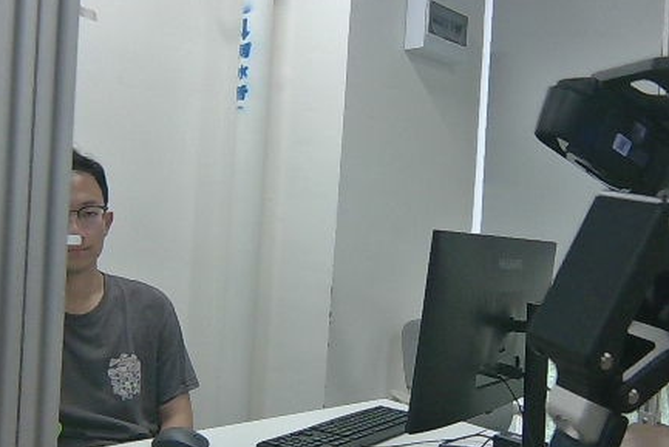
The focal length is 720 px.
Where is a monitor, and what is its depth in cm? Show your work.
Location: (487, 279)
Edge pixels: (477, 415), (496, 237)
Apparent size = √((496 − 477)² + (415 − 237)²) = 179 px
Real size ≈ 30.2 cm
Depth = focal length × real size ÷ apparent size = 720 × 30.2 ÷ 179 = 121.5 cm
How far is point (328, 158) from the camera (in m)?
2.56
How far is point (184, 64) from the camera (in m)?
2.61
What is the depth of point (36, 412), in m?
0.57
